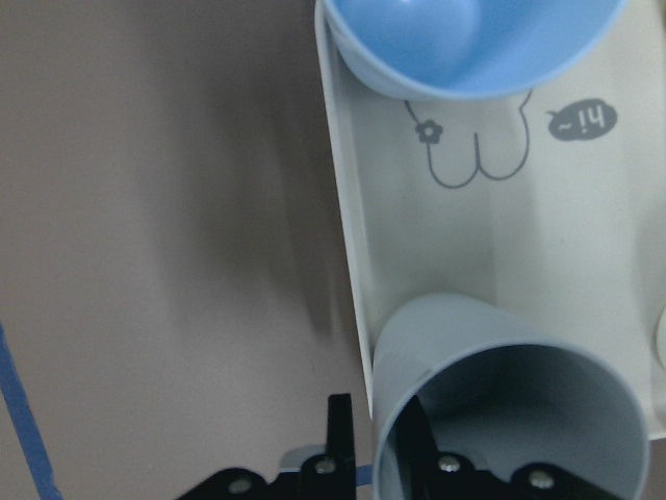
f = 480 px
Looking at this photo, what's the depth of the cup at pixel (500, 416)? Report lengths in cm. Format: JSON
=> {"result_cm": 19.5}
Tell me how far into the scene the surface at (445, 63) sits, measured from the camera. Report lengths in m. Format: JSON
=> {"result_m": 0.186}
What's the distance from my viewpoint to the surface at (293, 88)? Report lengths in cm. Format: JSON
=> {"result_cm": 19.0}
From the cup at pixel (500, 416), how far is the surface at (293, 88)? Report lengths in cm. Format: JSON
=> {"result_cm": 15.5}
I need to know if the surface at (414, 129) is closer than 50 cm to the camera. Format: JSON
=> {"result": true}
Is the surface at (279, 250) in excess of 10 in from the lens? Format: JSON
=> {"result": false}
